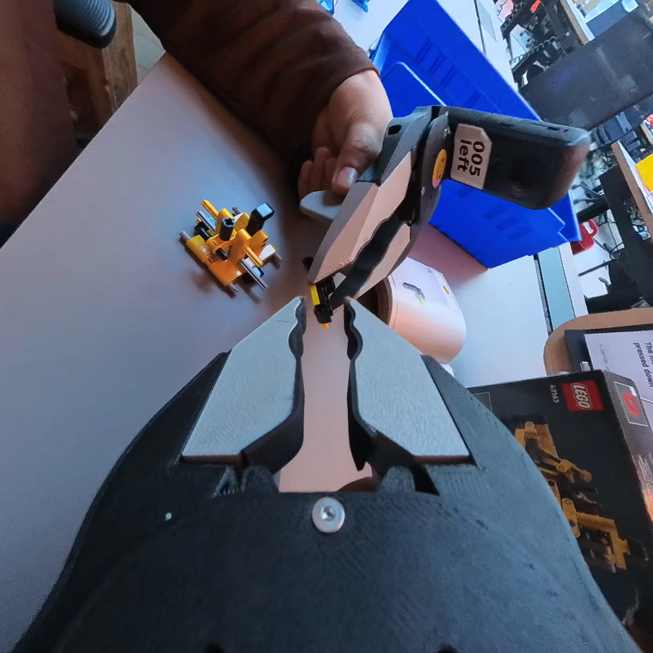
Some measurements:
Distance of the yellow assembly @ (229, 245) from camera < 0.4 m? Yep.
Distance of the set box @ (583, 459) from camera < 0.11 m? Nope.
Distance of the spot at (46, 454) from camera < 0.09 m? Nope.
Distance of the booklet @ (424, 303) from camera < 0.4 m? Yep.
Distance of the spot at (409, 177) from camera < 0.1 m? Nope.
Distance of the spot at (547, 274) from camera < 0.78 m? Yep.
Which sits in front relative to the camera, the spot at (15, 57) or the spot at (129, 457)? The spot at (129, 457).
